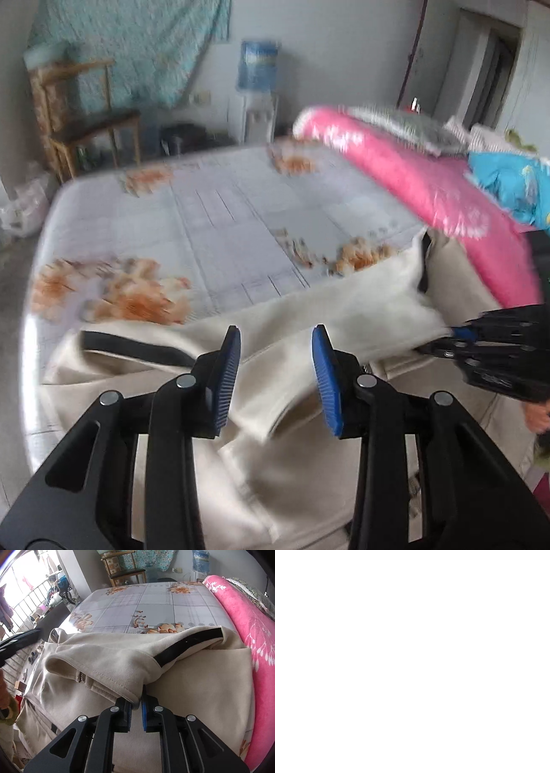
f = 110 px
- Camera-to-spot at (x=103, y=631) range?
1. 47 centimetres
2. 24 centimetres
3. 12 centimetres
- 2
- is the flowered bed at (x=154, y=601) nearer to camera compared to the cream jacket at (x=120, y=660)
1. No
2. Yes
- 1
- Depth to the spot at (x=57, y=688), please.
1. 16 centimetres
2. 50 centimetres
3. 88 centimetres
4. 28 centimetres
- 1
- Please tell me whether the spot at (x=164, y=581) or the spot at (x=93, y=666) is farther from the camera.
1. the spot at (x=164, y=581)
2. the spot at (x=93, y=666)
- 1
